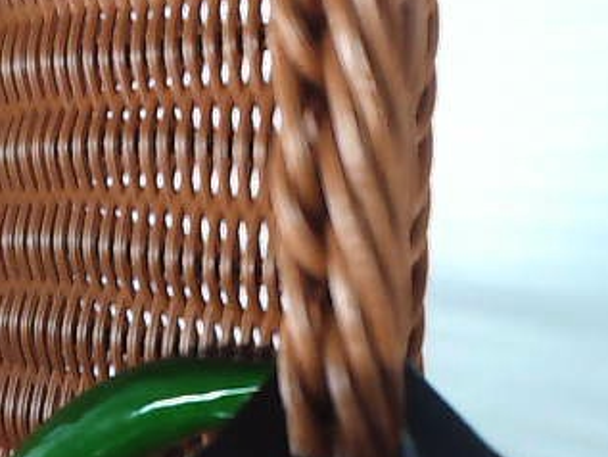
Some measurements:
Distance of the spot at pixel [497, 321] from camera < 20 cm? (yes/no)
No

